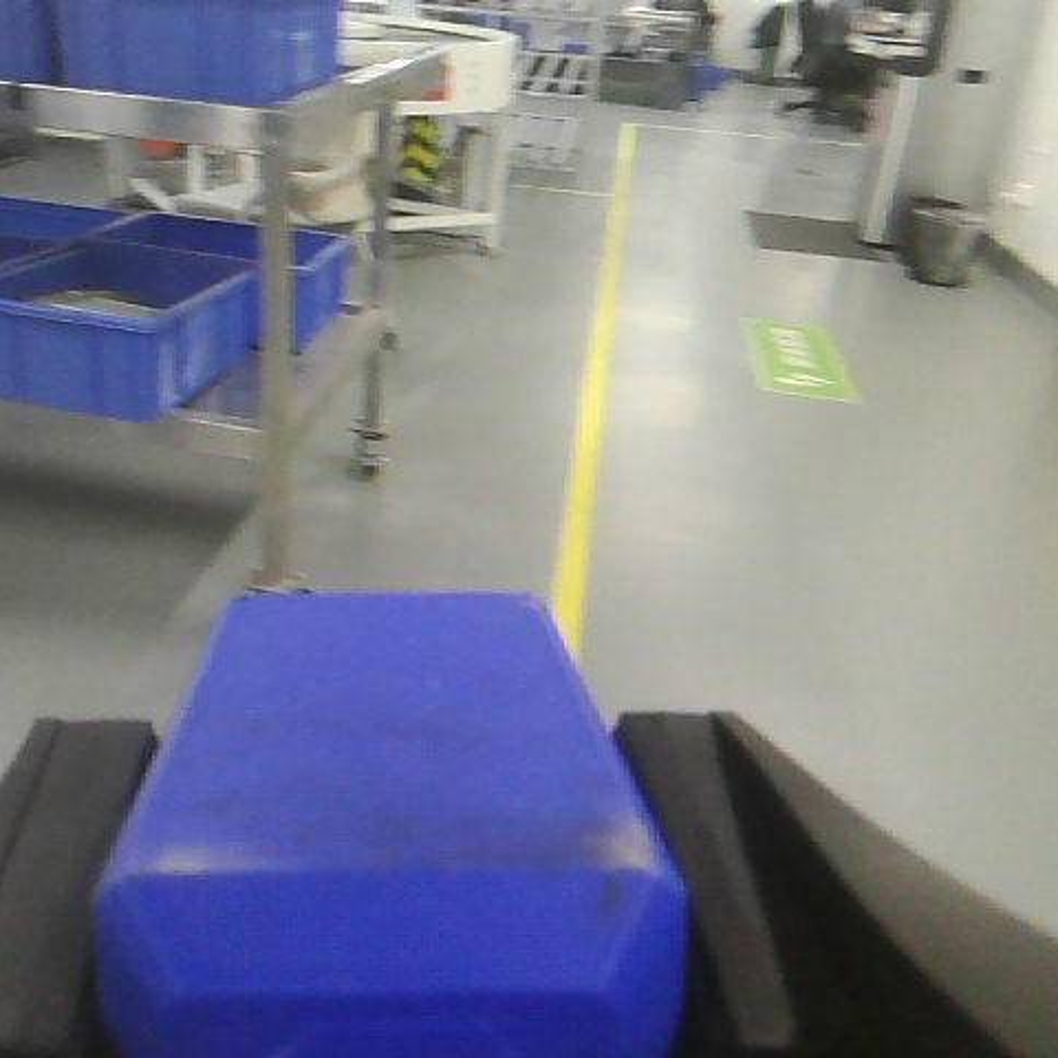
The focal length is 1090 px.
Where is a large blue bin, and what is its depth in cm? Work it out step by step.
Pixel: (393, 849)
Edge pixels: (126, 826), (655, 826)
Size in the image = 655 − 126 = 529 px
True size ≈ 4.1 cm
Distance from the camera = focal length × true size ÷ size in the image = 1090 × 4.1 ÷ 529 = 8.4 cm
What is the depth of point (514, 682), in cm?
10.6
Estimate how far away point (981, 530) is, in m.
2.39
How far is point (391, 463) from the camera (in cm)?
248.1
